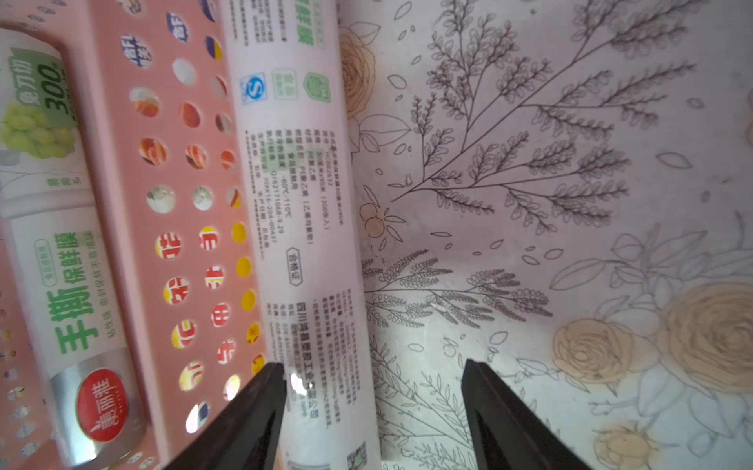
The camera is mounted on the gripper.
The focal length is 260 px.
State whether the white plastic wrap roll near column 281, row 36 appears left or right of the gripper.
Left.

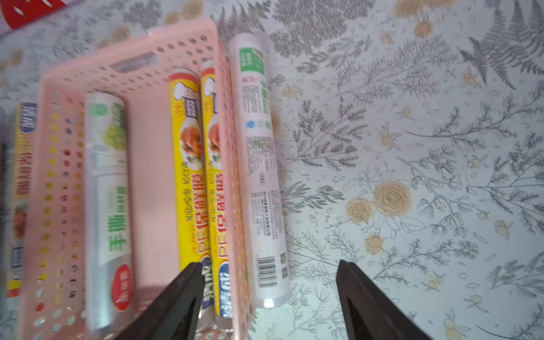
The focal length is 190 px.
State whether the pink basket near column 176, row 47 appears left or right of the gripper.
Left.

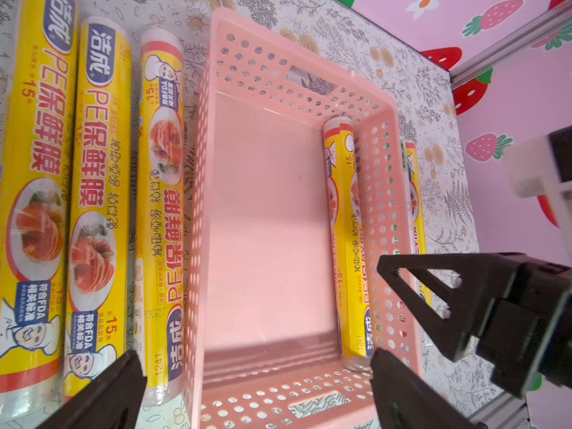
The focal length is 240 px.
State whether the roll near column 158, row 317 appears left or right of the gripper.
Left.

